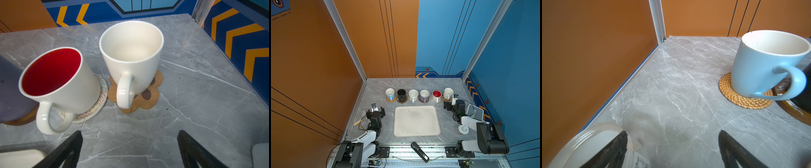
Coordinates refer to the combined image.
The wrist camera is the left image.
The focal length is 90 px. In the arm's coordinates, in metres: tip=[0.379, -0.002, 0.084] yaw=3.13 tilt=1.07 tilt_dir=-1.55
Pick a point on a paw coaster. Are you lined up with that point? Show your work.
Paw coaster: pixel (145, 98)
Where the gripper would land if lowered vertically: (133, 141)
Error right in the picture ≈ 0.025 m
Error up in the picture ≈ 0.066 m
Picture right, in the arm's axes = (cos(yaw), sin(yaw)) = (cos(3.13), sin(3.13)) = (-1.000, 0.012)
Picture up, in the arm's axes = (-sin(yaw), cos(yaw)) = (-0.012, -1.000)
Move = error right · picture right + error up · picture up = 0.025 · (-1.000, 0.012) + 0.066 · (-0.012, -1.000) = (-0.026, -0.066) m
Goal = tip + move = (0.379, -0.002) + (-0.026, -0.066) = (0.353, -0.068) m
Distance to move = √((-0.026)² + (-0.066)²) = 0.071 m
Lined up (within 0.02 m)? 0.071 ≥ 0.02, so no
